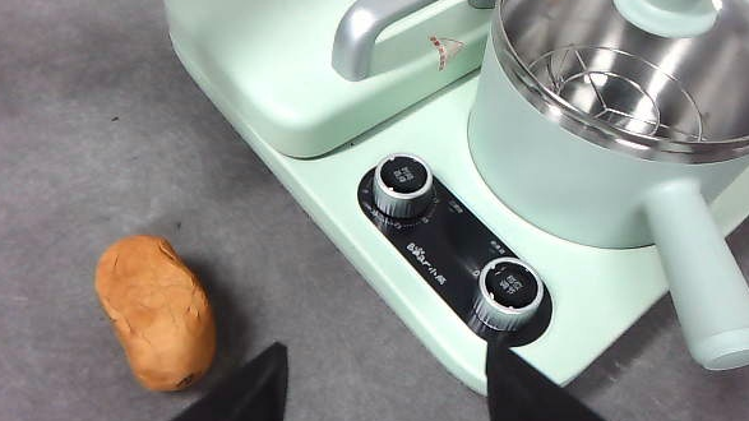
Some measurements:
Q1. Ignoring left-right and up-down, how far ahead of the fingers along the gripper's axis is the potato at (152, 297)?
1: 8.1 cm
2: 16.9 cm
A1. 2: 16.9 cm

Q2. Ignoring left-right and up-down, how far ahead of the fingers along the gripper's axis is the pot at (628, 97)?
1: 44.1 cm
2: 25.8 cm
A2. 2: 25.8 cm

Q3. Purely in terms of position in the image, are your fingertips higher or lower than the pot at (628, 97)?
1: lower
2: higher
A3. 1: lower

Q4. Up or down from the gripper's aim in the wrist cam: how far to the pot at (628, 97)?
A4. 1.5 cm up

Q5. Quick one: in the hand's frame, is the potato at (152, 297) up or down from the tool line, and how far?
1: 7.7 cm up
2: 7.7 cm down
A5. 2: 7.7 cm down

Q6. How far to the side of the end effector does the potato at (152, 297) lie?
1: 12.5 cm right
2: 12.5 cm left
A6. 2: 12.5 cm left

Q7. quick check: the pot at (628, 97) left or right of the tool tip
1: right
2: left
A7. 1: right

